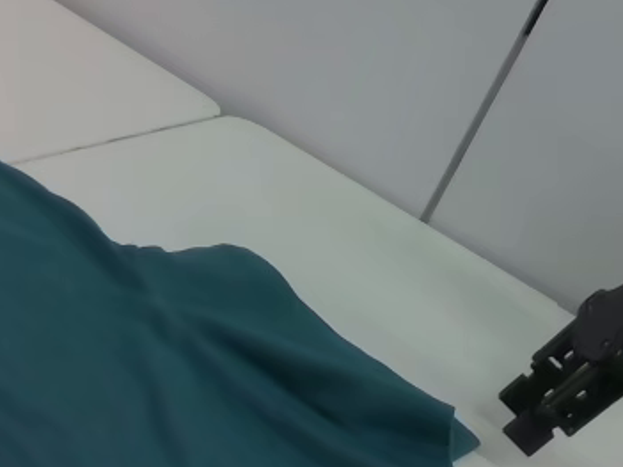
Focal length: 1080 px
What is the distance between the camera and the surface at 334,23? Answer in cm.
83.1

70cm — is the sleeve located at 346,403 closer than that to the camera? Answer yes or no.
Yes.

how far is the sleeve located at 346,403 from the surface at 229,455 in real life
Answer in cm.
7.8

I'd like the distance from the camera to the surface at 545,453. Answer in cm.
59.1

